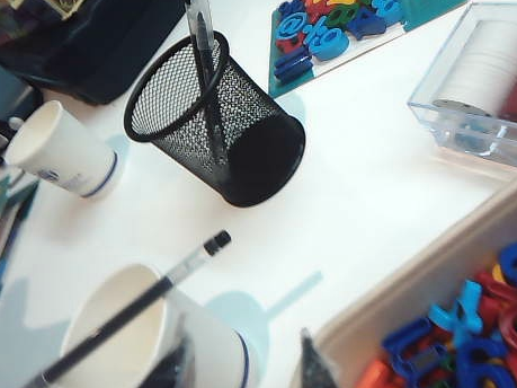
[request] Can I get the width of the cup seen at (53, 147)?
1: 0.060 m
2: 0.104 m
[reply] 1: 0.060 m
[request] Depth reading at the cup seen at (53, 147)?
1: 0.640 m
2: 0.457 m
[reply] 2: 0.457 m
[request] Judging by the image, how wide do you think the pen container seen at (196, 106) is?
1: 0.046 m
2: 0.075 m
3: 0.197 m
4: 0.122 m
[reply] 2: 0.075 m
[request] The cup seen at (53, 147): how long?
1: 0.471 m
2: 0.045 m
3: 0.099 m
4: 0.216 m
[reply] 3: 0.099 m
[request] Estimate the true distance between the cup seen at (53, 147) and the pen container seen at (196, 106).
1: 0.219 m
2: 0.340 m
[reply] 1: 0.219 m
